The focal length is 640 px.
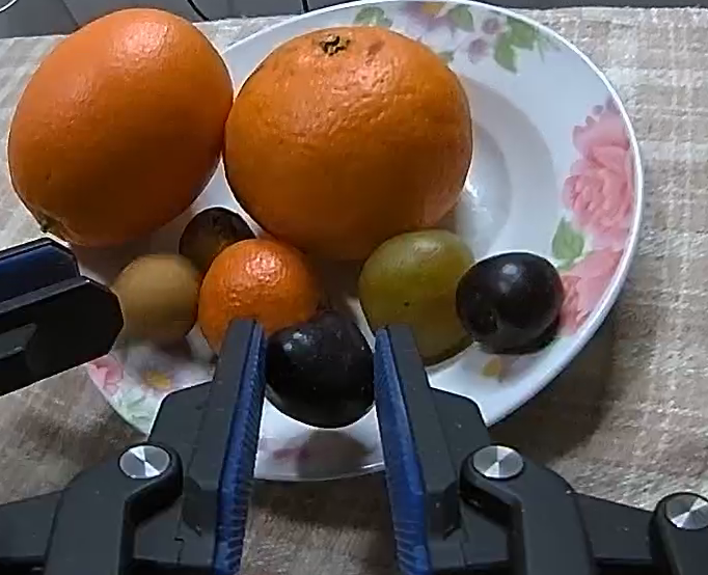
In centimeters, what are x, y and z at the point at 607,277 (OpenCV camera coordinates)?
(6.0, -0.1, 14.4)

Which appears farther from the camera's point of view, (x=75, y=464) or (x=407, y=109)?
(x=75, y=464)

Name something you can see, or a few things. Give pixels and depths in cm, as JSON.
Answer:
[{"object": "brown fruit", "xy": [156, 298], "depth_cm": 17.1}, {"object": "green plum", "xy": [417, 282], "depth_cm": 15.6}, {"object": "flowered plate", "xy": [568, 106], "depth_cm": 18.4}, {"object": "dark plum", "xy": [511, 303], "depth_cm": 13.8}, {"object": "small mandarin", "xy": [260, 293], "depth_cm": 16.1}]

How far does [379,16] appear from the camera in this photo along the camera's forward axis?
22.7 cm

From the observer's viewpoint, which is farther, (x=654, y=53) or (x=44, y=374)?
(x=654, y=53)

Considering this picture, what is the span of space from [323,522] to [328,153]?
0.097 metres

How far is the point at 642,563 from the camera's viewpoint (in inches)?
2.82

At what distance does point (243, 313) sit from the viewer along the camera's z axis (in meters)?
0.162

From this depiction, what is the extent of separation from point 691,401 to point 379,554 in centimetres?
9.0

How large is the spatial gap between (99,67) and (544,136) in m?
0.133

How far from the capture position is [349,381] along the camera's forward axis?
0.420 feet

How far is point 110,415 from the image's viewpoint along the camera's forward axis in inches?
7.76

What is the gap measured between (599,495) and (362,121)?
113mm

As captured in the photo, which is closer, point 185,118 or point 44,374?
point 44,374

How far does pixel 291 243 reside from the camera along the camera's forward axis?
17.4 centimetres

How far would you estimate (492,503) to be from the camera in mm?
79

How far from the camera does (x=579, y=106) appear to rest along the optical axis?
180 mm

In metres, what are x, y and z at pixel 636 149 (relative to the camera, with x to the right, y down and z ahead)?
(0.077, -0.035, 0.158)
